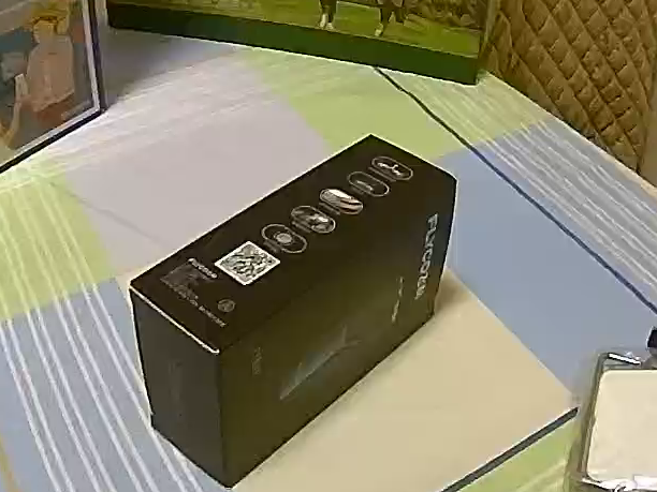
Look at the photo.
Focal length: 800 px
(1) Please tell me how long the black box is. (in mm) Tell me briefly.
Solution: My estimate is 147 mm.
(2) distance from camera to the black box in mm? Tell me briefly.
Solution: About 263 mm.
